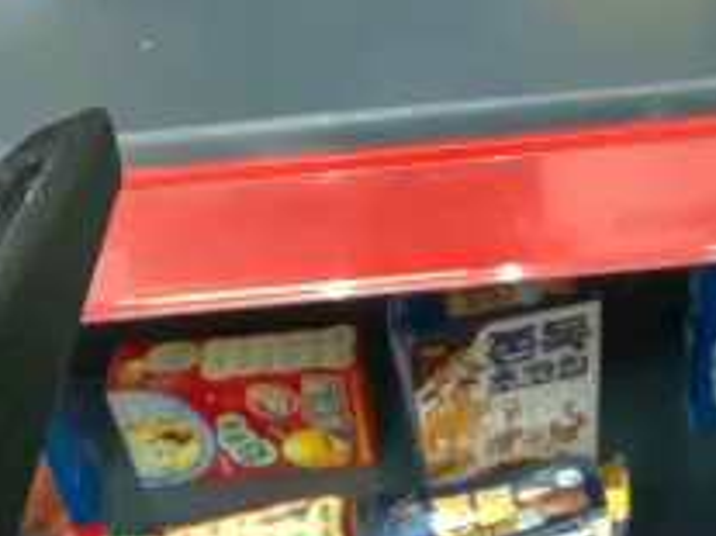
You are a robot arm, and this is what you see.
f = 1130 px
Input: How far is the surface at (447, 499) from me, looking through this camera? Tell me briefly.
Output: 20.5 inches from the camera.
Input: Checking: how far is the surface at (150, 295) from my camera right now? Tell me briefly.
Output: I'd say 12.2 inches.
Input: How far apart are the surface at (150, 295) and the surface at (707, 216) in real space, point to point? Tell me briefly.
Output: Just about 5.9 inches.
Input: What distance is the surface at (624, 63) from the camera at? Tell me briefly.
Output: The depth is 12.1 inches.
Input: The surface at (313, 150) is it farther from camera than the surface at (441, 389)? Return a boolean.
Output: false
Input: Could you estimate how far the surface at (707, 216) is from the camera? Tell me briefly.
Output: The surface at (707, 216) sits about 11.7 inches away.
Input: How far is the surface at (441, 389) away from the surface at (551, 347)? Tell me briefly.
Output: ~2.4 inches
